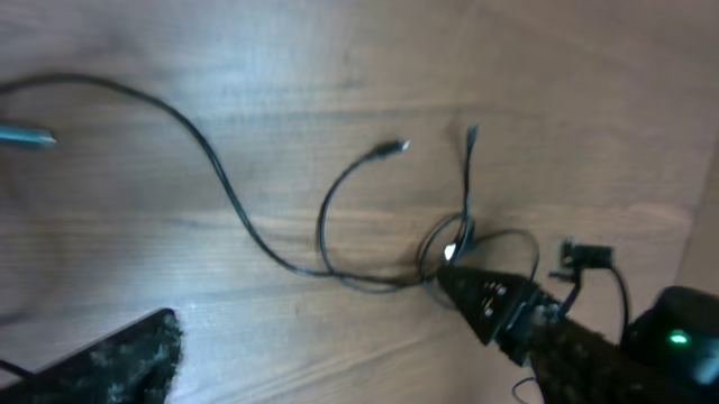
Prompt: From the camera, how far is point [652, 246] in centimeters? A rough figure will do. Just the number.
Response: 66

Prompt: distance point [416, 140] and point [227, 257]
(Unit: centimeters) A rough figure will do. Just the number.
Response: 21

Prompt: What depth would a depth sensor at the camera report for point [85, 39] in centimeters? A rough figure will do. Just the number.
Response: 24

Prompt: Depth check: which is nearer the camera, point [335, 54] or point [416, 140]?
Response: point [335, 54]

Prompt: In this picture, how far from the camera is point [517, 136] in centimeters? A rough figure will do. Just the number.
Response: 44

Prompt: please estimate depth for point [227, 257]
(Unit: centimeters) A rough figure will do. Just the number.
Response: 31

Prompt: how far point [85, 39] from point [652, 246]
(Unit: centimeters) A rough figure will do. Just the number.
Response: 86

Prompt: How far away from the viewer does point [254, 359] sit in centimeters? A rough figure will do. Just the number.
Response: 35

